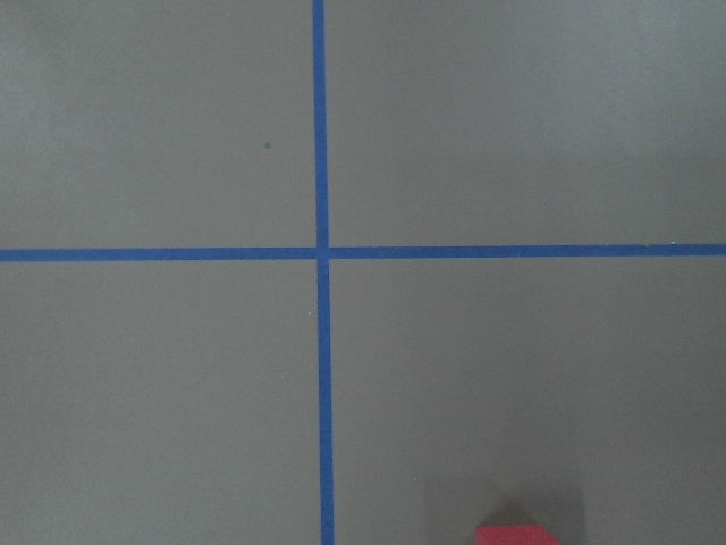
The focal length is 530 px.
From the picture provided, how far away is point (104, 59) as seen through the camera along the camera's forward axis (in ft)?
1.431

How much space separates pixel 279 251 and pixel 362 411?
142 millimetres

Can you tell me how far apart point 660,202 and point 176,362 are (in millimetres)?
412

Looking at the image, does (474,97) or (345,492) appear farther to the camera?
(474,97)

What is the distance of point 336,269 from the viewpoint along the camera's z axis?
421mm

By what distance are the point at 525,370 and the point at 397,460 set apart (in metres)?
0.122

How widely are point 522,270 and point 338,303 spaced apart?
0.493ft

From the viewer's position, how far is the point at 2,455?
397mm

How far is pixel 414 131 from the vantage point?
1.432 ft

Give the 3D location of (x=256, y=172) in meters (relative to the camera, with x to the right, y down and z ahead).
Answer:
(-0.086, -0.084, 0.429)

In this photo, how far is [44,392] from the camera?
404 millimetres

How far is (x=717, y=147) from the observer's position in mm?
441

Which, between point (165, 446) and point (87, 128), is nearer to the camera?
point (165, 446)

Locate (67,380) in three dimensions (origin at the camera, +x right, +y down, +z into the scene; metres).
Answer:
(-0.228, 0.082, 0.406)

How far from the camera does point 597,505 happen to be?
40.4cm

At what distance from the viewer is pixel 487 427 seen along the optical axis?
409 millimetres

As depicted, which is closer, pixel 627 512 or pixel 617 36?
pixel 627 512

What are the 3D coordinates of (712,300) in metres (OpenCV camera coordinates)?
(0.283, 0.021, 0.425)

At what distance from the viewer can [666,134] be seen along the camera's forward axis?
1.448ft

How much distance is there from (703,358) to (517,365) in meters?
0.150

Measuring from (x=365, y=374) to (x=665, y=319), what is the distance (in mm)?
244
